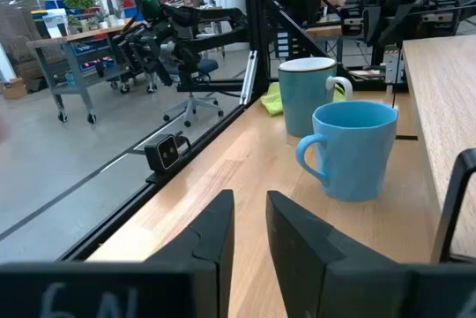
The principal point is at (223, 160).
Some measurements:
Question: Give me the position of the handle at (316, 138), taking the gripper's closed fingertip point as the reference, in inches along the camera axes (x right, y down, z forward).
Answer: 3.6, -1.6, 8.1

